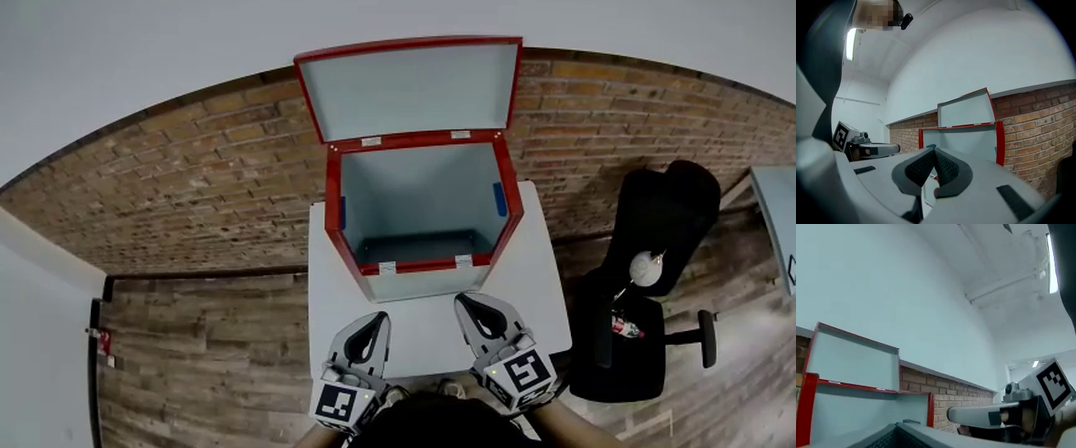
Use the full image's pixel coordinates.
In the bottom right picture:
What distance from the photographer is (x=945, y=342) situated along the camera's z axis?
3.342 feet

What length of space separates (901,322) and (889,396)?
40.3cm

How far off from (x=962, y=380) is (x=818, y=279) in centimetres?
127.0

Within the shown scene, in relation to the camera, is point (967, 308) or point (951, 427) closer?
point (951, 427)

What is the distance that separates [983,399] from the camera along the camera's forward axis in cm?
206.2

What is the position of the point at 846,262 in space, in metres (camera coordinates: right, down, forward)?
(-0.399, -0.386, 0.477)

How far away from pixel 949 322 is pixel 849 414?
1091 millimetres

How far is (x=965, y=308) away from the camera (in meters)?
1.815

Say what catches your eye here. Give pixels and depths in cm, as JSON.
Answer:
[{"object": "open box", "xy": [856, 398], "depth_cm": 28.9}]

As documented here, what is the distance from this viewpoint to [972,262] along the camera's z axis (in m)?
1.882

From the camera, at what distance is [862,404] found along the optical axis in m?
0.296

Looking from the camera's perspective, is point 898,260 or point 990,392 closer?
point 898,260

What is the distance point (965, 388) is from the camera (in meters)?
1.463

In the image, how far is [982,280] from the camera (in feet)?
7.152

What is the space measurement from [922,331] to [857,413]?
0.600 metres

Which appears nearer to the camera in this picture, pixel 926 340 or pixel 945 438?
pixel 945 438

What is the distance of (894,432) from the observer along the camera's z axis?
3.15 inches

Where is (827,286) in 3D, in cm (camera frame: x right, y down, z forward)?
(-40.8, -22.5, 36.9)
